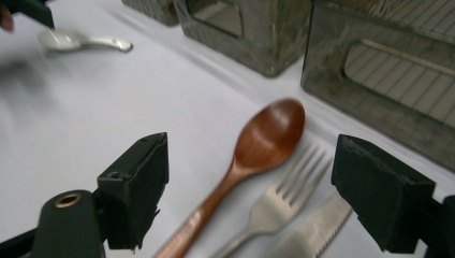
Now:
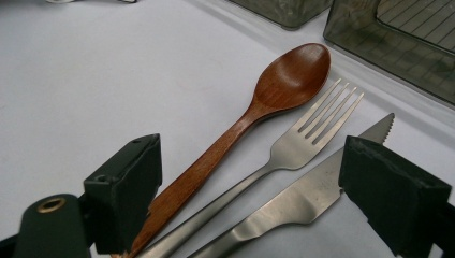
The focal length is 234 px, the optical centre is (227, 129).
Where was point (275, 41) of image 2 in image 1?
[256, 91]
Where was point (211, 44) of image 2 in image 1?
[196, 97]
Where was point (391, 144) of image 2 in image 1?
hidden
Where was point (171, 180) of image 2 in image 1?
[157, 248]
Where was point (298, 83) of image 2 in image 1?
[275, 141]
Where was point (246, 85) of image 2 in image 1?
[228, 141]
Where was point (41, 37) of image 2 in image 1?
[40, 96]
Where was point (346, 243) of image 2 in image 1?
out of view
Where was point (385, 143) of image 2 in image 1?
hidden
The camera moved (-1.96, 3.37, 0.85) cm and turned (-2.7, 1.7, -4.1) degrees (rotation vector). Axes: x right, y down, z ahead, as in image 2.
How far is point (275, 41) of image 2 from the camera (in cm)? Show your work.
Same point in image 1: (256, 91)
Lens distortion: small
Without the rotation = (256, 91) rotated by (2.7, -1.7, 4.1) degrees = (252, 82)
Disparity in y = 82 - 41 = 41 px
Pixels from centre = 82 - 129 = -47 px
Depth = (focal length × move down - pixels from centre × move ahead) / disparity = (234 × 3.37 - (-47) × 0.85) / 41 = (788.58 - (-39.95)) / 41 = 828.53 / 41 = 20.2 cm
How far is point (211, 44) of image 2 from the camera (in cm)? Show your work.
Same point in image 1: (196, 97)
Lens distortion: small
Without the rotation = (196, 97) rotated by (2.7, -1.7, 4.1) degrees = (191, 83)
Disparity in y = 83 - 44 = 39 px
Pixels from centre = 83 - 129 = -46 px
Depth = (focal length × move down - pixels from centre × move ahead) / disparity = (234 × 3.37 - (-46) × 0.85) / 39 = (788.58 - (-39.1)) / 39 = 827.68 / 39 = 21.2 cm
